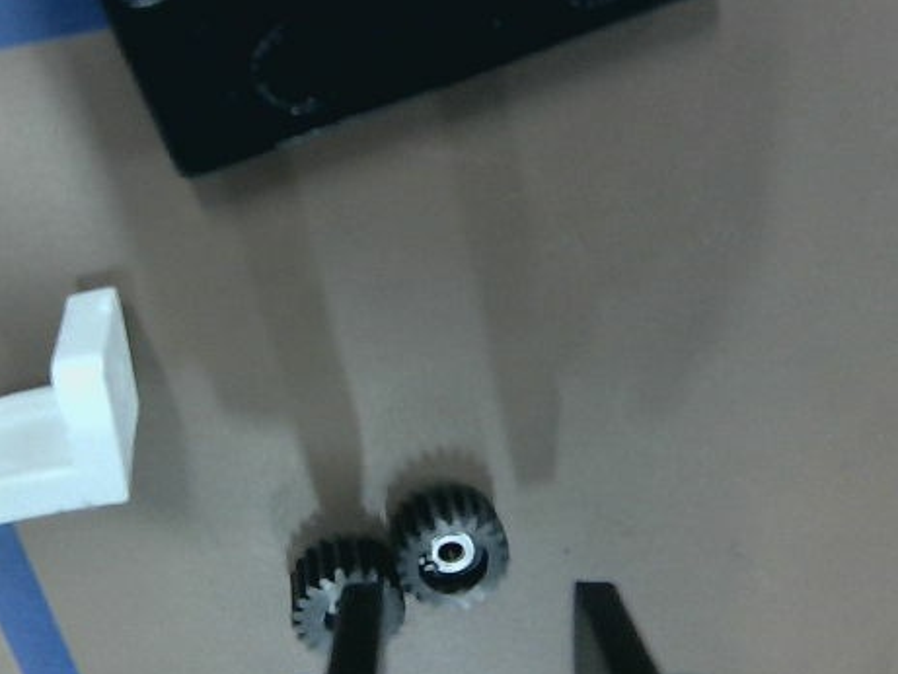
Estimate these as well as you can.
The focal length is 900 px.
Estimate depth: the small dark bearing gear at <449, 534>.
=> 16.8 cm.
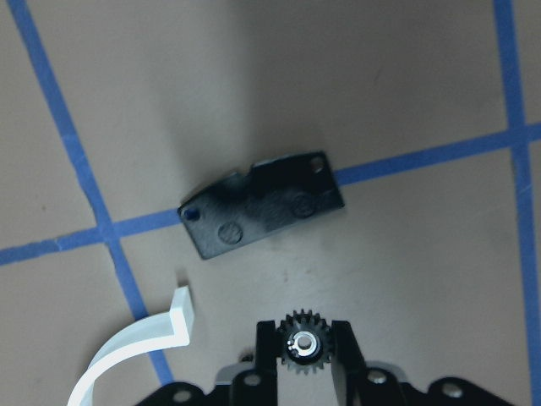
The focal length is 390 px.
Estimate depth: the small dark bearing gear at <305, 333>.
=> 14.6 cm.
